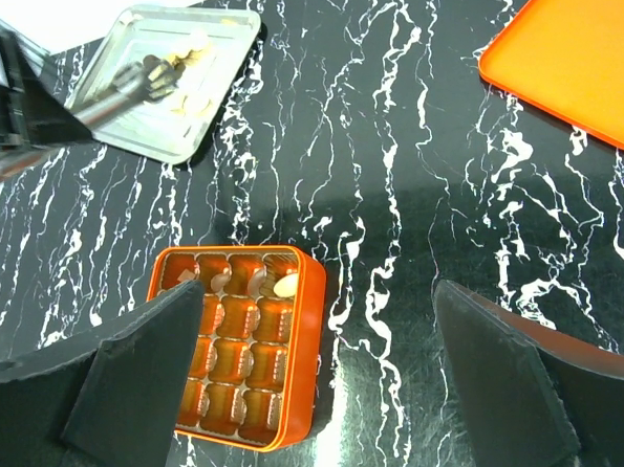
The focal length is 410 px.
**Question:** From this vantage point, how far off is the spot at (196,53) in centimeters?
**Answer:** 64.2cm

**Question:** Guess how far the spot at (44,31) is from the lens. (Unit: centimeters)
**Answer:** 82.5cm

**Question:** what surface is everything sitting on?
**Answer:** A dark, shiny marble-look tabletop.

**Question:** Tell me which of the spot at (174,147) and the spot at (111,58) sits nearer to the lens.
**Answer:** the spot at (174,147)

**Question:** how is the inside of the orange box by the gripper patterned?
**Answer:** Grid of small compartments

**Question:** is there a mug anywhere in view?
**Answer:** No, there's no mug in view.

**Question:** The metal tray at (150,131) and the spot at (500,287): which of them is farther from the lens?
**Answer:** the metal tray at (150,131)

